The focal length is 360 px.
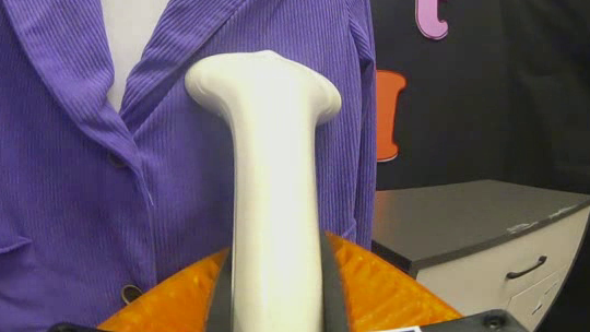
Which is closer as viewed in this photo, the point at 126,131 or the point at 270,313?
the point at 270,313

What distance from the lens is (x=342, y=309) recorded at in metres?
0.098

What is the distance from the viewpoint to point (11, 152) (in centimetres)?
20.8

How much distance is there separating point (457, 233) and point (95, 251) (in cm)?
41.5

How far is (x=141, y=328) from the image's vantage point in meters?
0.086

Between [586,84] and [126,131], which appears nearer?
[126,131]

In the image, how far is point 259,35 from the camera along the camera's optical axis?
26.5 cm

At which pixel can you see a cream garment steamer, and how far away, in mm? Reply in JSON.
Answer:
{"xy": [272, 218], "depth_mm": 128}

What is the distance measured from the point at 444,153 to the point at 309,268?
111.3cm

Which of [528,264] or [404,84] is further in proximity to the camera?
[404,84]

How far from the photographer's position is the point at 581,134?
98.9 centimetres

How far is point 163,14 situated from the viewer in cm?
23.0

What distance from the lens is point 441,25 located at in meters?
1.046

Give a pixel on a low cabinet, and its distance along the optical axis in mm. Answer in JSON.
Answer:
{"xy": [500, 240], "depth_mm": 411}

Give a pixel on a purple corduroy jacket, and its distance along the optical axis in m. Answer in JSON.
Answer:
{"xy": [55, 131], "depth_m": 0.211}

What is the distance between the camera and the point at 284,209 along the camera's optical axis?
0.430 feet

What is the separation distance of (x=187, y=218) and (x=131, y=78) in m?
0.121

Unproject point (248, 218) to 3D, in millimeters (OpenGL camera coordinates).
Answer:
(-17, -23, -131)

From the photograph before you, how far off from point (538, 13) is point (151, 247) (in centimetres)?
151.7

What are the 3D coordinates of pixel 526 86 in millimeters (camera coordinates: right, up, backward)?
(901, 303, -1147)
